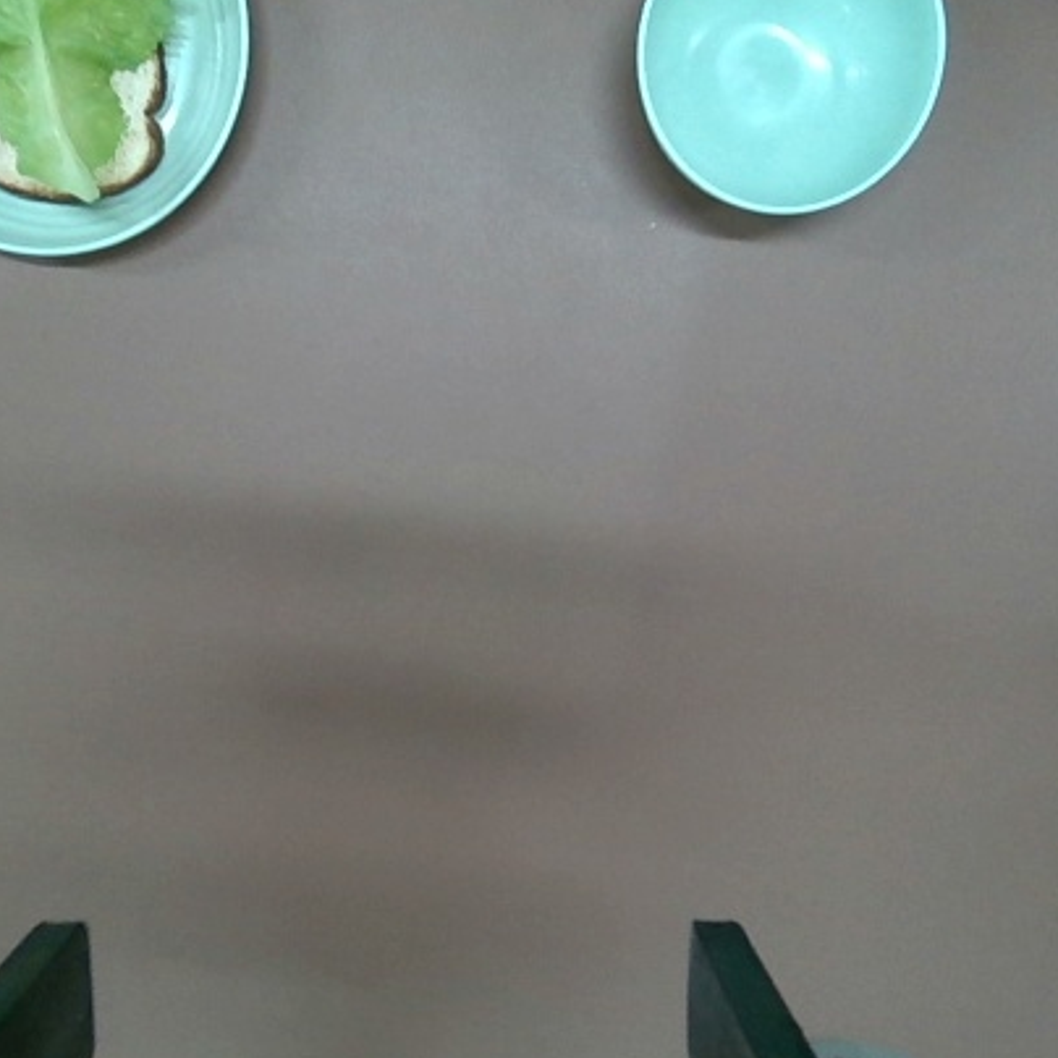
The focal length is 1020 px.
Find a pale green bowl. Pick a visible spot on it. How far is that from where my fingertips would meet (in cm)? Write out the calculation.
Where the fingertips would meet: at (392, 945), depth ≈ 16.4 cm
Pale green bowl: at (794, 37), depth ≈ 46.8 cm
Forward = object depth - fingertip depth = 46.8 - 16.4 = 30.4 cm
Right of the fingertips ≈ 16.8 cm
Down from the fingertips ≈ -30.6 cm
Distance = √(forward² + right² + down²) = √(30.4² + 16.8² + (-30.6)²) = 46.3 cm
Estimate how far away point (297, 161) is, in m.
0.49
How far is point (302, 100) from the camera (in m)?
0.48
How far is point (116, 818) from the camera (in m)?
0.56
